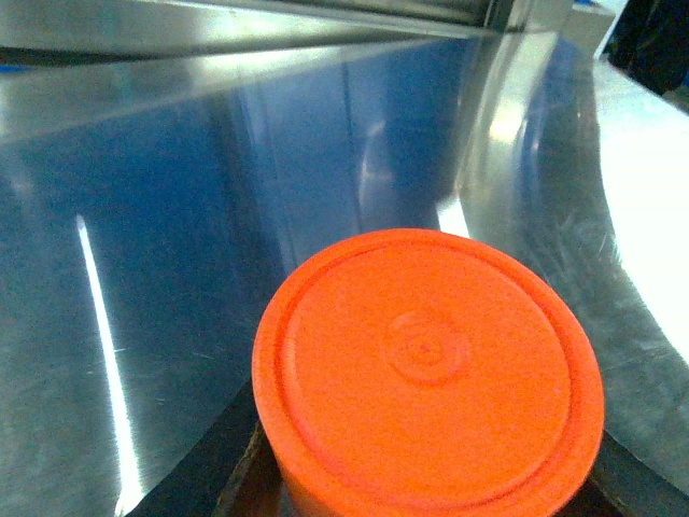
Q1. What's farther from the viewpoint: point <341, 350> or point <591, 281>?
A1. Point <591, 281>

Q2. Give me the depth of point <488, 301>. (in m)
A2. Approximately 0.068 m

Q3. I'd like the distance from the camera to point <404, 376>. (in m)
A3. Approximately 0.064 m

